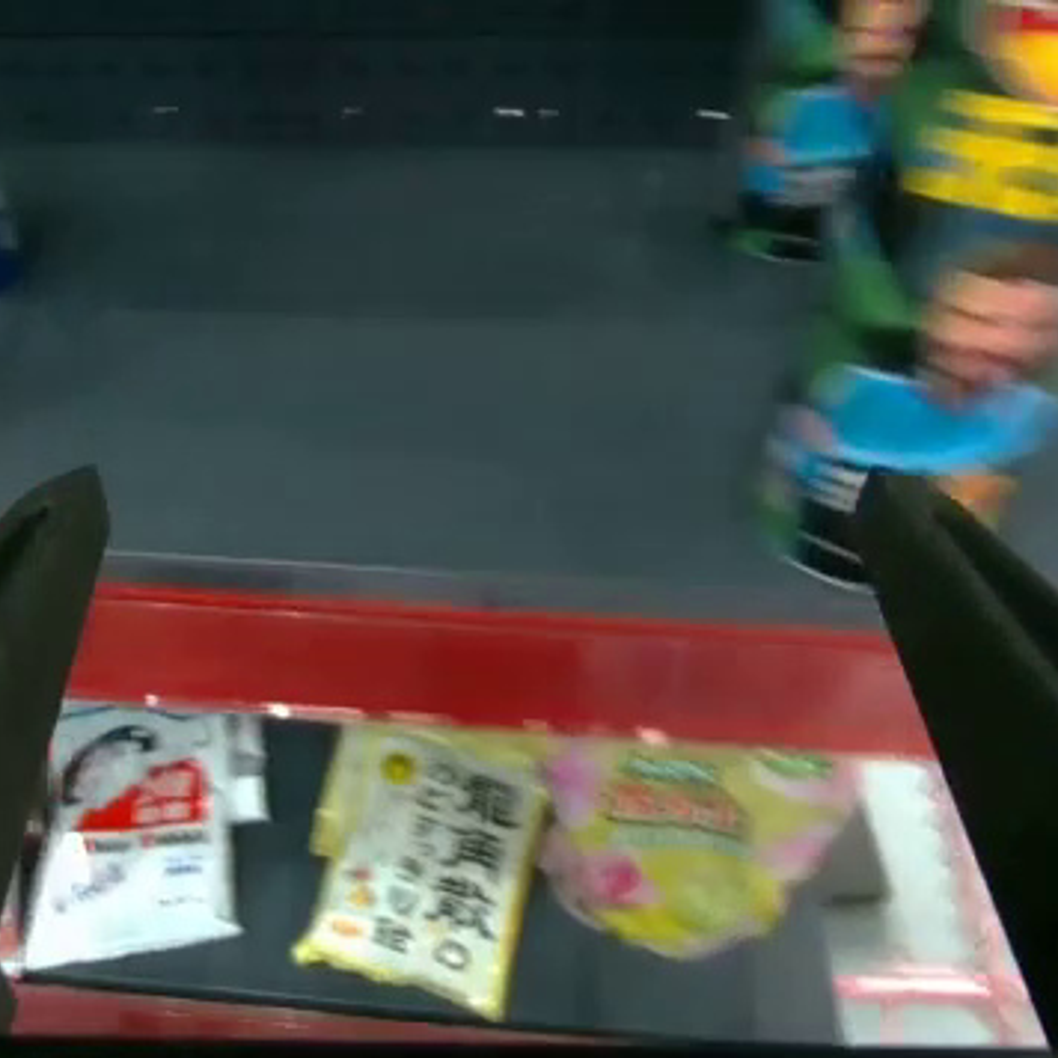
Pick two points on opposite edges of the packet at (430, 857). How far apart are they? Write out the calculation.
Actual size: about 16.1 cm
Edge pixels: (398, 982), (459, 749)
Apparent size = sqrt((459 - 398)^2 + (982 - 749)^2) = 241 px
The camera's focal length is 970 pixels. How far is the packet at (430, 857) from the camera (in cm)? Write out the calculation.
Depth = focal length * actual size / apparent size = 970 * 16.1 / 241 = 64.8 cm
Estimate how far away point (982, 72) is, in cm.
18.2
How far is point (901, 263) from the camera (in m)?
0.210
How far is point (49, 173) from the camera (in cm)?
47.9
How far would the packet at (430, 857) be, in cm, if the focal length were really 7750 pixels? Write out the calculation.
Depth = focal length * actual size / apparent size = 7750 * 16.1 / 241 = 517.7 cm
